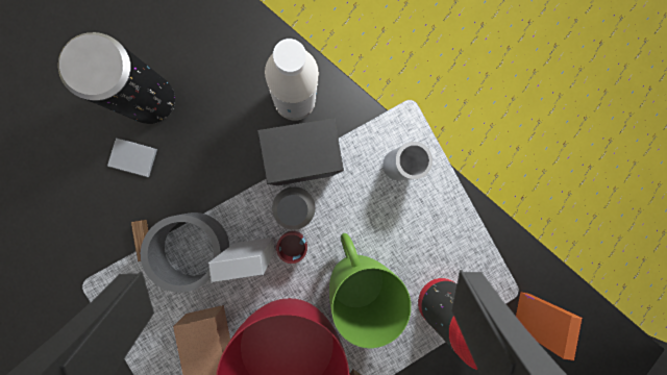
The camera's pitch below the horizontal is 85°.
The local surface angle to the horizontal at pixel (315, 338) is 0°.
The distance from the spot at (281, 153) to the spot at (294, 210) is 6 centimetres.
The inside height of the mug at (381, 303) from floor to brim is 10 centimetres.
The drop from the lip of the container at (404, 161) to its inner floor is 7 centimetres.
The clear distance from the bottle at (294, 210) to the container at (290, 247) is 1 centimetre.
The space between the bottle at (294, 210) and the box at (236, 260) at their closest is 3 centimetres.
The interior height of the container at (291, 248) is 3 centimetres.
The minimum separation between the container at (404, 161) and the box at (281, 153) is 7 centimetres.
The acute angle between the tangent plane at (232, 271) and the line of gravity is 90°.
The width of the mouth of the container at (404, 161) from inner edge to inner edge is 4 centimetres.
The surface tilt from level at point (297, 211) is 0°.
